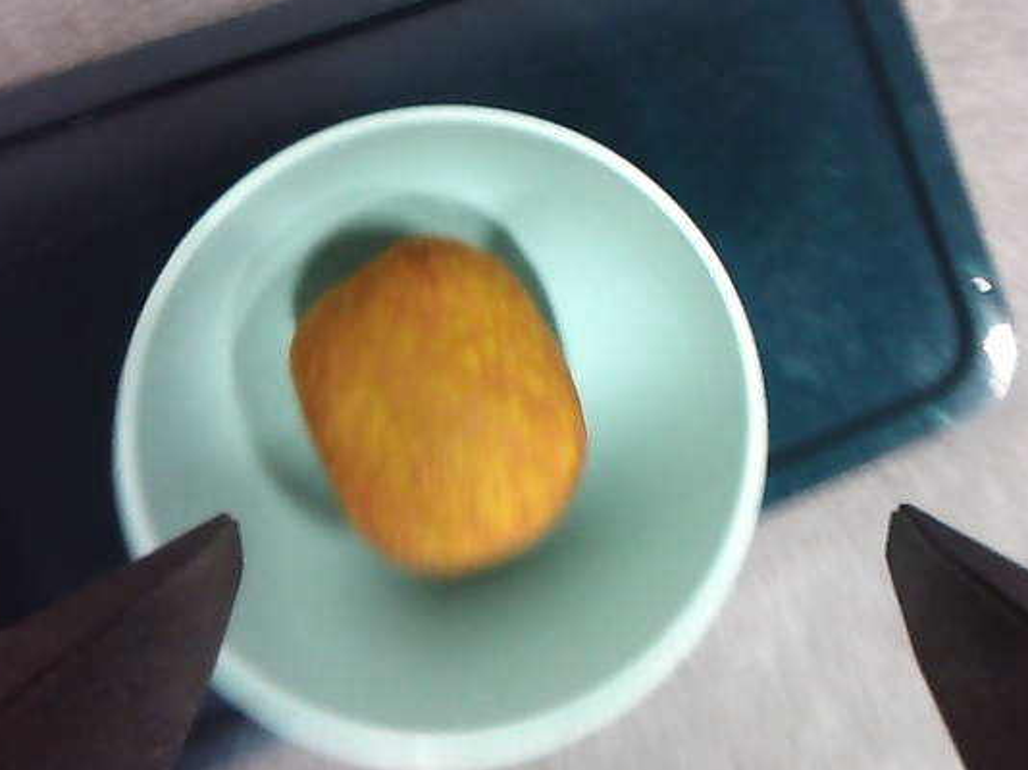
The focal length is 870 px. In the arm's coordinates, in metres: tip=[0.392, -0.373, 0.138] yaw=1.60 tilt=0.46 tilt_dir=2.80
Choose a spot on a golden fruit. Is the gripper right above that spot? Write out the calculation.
Golden fruit: at (439, 405)
Where the gripper would land: (525, 486)
Offset right in the image ≈ -0.019 m
Offset up in the image ≈ 0.017 m
Image right, in the arm's axes = (cos(yaw), sin(yaw)) = (cos(1.60), sin(1.60)) = (-0.029, 1.000)
Image up, in the arm's axes = (-sin(yaw), cos(yaw)) = (-1.000, -0.029)
Move = offset right × image right + offset up × image up = -0.019 × (-0.029, 1.000) + 0.017 × (-1.000, -0.029) = (-0.016, -0.019) m
New position = tip + move = (0.392, -0.373) + (-0.016, -0.019) = (0.376, -0.392) m
Distance to move = √((-0.016)² + (-0.019)²) = 0.025 m
Lined up (within 0.02 m)? 0.025 ≥ 0.02, so no
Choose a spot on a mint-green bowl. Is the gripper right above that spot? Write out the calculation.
Mint-green bowl: at (680, 295)
Where the gripper would land: (525, 486)
Offset right in the image ≈ 0.034 m
Offset up in the image ≈ 0.040 m
Image right, in the arm's axes = (cos(yaw), sin(yaw)) = (cos(1.60), sin(1.60)) = (-0.029, 1.000)
Image up, in the arm's axes = (-sin(yaw), cos(yaw)) = (-1.000, -0.029)
Move = offset right × image right + offset up × image up = 0.034 × (-0.029, 1.000) + 0.040 × (-1.000, -0.029) = (-0.041, 0.033) m
New position = tip + move = (0.392, -0.373) + (-0.041, 0.033) = (0.351, -0.340) m
Distance to move = √((-0.041)² + 0.033²) = 0.053 m
Lined up (within 0.02 m)? 0.053 ≥ 0.02, so no
